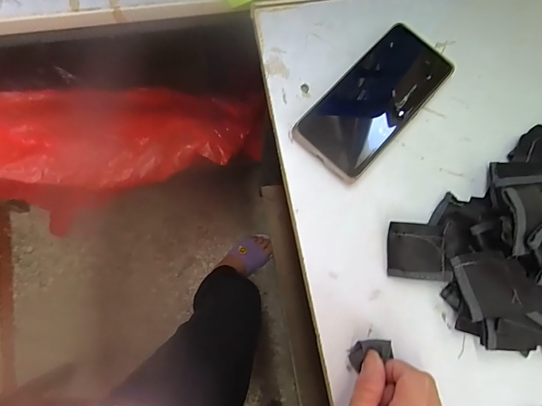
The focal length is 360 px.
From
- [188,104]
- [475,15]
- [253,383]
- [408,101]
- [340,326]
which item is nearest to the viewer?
[340,326]

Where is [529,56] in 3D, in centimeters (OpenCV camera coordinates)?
(27.5, -15.7, 38.6)

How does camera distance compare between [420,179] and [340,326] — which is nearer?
[340,326]

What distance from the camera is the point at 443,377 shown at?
0.302 meters

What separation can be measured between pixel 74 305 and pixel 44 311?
0.259ft

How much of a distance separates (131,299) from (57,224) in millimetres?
309

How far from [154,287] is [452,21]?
3.050ft

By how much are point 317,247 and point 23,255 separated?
1033 millimetres

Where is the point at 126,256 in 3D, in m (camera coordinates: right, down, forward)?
(-0.415, 0.154, 1.033)

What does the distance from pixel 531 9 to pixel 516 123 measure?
14.9cm

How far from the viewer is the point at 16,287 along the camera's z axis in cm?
100.6

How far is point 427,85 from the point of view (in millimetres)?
342

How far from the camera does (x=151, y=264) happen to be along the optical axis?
103.4cm

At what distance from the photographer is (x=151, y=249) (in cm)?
103.8

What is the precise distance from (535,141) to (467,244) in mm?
129

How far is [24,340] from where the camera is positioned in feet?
3.257

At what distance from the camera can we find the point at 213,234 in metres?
1.038

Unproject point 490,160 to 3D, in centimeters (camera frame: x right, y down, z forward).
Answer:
(20.8, -4.1, 34.2)

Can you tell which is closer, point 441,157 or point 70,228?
point 441,157

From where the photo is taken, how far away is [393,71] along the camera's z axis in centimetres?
34.3

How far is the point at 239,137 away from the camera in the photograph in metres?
0.605

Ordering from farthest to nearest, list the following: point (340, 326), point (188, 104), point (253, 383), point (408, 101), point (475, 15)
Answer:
point (253, 383) > point (188, 104) > point (475, 15) > point (408, 101) > point (340, 326)

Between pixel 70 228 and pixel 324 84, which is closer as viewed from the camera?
pixel 324 84
